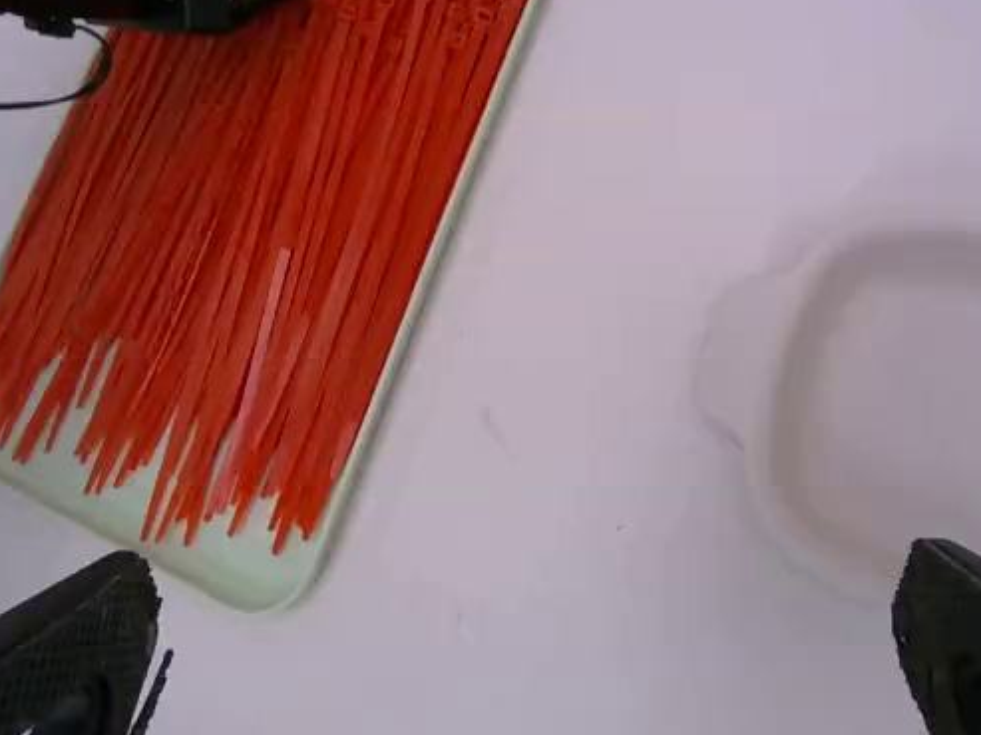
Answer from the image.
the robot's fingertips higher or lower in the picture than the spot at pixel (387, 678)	higher
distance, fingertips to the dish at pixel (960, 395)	269 mm
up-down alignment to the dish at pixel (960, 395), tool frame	down 92 mm
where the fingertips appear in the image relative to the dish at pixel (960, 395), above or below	below
